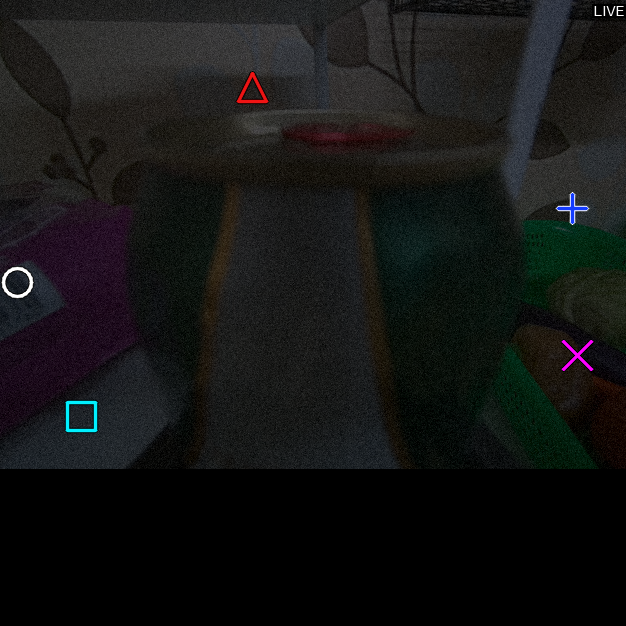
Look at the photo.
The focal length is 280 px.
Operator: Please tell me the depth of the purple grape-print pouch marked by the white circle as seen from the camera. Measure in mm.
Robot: 110 mm
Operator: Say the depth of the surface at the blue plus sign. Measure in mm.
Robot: 418 mm
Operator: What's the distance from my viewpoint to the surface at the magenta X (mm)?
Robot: 244 mm
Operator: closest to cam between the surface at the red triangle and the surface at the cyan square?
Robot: The surface at the cyan square
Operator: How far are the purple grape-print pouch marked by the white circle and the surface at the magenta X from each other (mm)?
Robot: 393 mm
